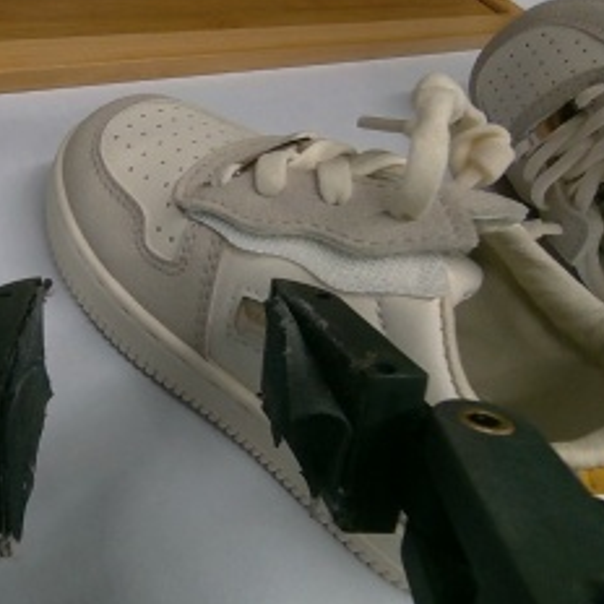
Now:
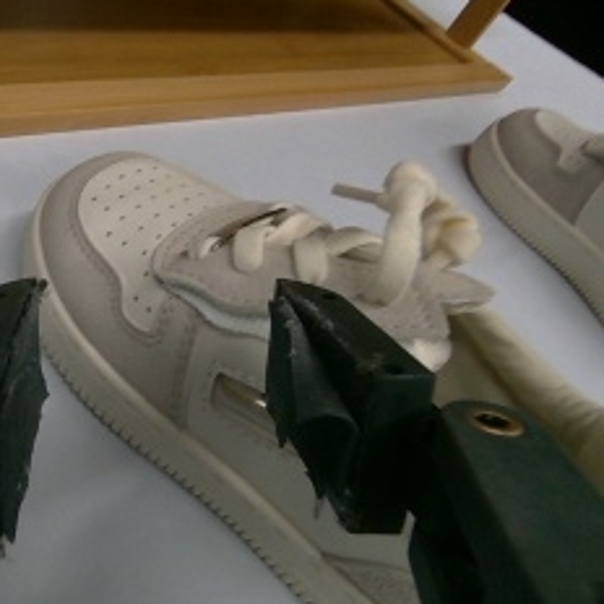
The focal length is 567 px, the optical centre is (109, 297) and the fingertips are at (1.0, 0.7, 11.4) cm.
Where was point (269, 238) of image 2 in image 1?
[292, 163]
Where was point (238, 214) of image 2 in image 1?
[260, 146]
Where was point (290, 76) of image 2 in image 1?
[315, 27]
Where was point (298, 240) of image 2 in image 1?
[322, 163]
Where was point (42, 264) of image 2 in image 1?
[65, 202]
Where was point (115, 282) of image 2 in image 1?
[138, 214]
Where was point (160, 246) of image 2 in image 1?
[182, 178]
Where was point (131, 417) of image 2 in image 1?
[155, 351]
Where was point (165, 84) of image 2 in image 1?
[186, 36]
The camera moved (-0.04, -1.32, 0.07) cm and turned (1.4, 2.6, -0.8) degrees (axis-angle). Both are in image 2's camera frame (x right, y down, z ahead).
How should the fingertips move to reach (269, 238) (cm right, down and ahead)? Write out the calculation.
In image 1: (292, 163)
Lens distortion: small
Corrected for the turn = (292, 163) rotated by (-1.4, -2.6, 0.8) degrees = (265, 182)
Disparity in y = 182 - 238 = -56 px
Pixels from centre = 182 - 297 = -115 px
Depth = (focal length × move down - pixels from centre × move ahead) / disparity = (567 × (-1.32) - (-115) × 0.07) / (-56) = (-748.44 - (-8.05)) / (-56) = -740.39 / (-56) = 13.2 cm
Right of the camera = (x - centre x) × depth / focal length = (269 - 109) × 13.2 / 567 = 3.7 cm
Down from the camera = (y - centre y) × depth / focal length = (238 - 297) × 13.2 / 567 = -1.4 cm
Offset = (right, down, depth) - fingertips = (3.7, -1.4, 13.2) - (1.0, 0.7, 11.4) = (2.7, -2.1, 1.8) cm
Between the fingers? no
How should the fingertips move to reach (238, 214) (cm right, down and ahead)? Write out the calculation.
In image 1: (260, 146)
Lens distortion: small
Corrected for the turn = (260, 146) rotated by (-1.4, -2.6, 0.8) degrees = (234, 164)
Disparity in y = 164 - 214 = -50 px
Pixels from centre = 164 - 297 = -133 px
Depth = (focal length × move down - pixels from centre × move ahead) / disparity = (567 × (-1.32) - (-133) × 0.07) / (-50) = (-748.44 - (-9.31)) / (-50) = -739.13 / (-50) = 14.8 cm
Right of the camera = (x - centre x) × depth / focal length = (238 - 109) × 14.8 / 567 = 3.4 cm
Down from the camera = (y - centre y) × depth / focal length = (214 - 297) × 14.8 / 567 = -2.2 cm
Offset = (right, down, depth) - fingertips = (3.4, -2.2, 14.8) - (1.0, 0.7, 11.4) = (2.4, -2.9, 3.4) cm
Between the fingers? no
